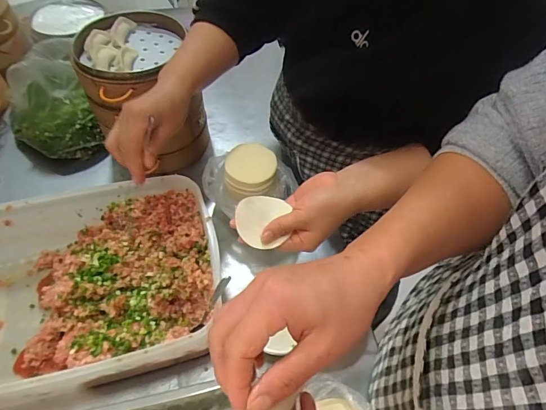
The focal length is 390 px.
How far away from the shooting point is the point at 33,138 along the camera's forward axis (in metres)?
0.66

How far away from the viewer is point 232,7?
0.53m

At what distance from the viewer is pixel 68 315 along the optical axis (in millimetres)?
524

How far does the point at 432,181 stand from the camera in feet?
1.13

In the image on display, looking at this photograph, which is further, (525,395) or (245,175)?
(245,175)

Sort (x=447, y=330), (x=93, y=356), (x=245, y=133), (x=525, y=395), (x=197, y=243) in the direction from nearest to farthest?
(x=525, y=395) < (x=447, y=330) < (x=93, y=356) < (x=197, y=243) < (x=245, y=133)

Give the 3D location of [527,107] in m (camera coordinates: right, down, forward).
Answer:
(0.197, -0.076, 0.306)

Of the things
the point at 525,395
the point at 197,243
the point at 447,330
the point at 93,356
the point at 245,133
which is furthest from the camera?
the point at 245,133

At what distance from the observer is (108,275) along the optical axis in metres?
0.55

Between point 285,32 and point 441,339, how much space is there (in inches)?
17.84

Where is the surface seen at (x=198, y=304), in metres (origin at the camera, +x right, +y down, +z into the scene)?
(-0.101, 0.135, 0.534)

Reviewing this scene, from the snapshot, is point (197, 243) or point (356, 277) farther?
point (197, 243)

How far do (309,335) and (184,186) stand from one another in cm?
36.0

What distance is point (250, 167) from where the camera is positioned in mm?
566

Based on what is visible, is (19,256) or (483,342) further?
(19,256)

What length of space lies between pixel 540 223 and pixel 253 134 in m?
0.60

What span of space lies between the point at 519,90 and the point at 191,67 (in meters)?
0.36

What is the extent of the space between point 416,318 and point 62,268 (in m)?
0.47

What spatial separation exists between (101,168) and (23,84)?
0.560 ft

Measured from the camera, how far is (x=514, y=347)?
0.795 ft

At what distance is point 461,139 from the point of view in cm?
35.1

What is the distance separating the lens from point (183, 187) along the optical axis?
1.865ft

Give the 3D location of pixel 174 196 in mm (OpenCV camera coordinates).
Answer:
(-145, -13, 578)
